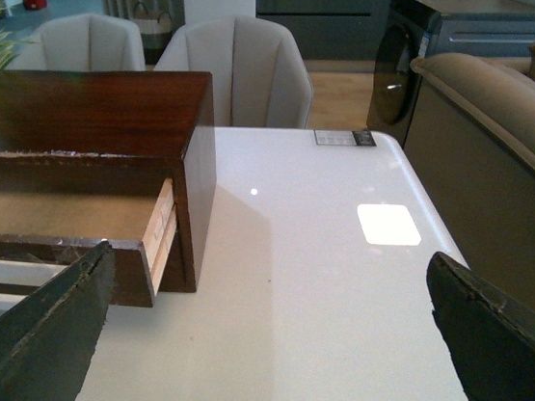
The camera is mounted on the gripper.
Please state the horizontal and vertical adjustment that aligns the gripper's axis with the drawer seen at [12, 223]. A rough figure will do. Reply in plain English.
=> The in-plane displacement from the gripper axis to the drawer seen at [12, 223] amounts to 0.26 metres to the left and 0.19 metres down.
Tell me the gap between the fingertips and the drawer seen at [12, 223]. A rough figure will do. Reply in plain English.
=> The distance separating the drawer seen at [12, 223] from the fingertips is 0.42 metres.
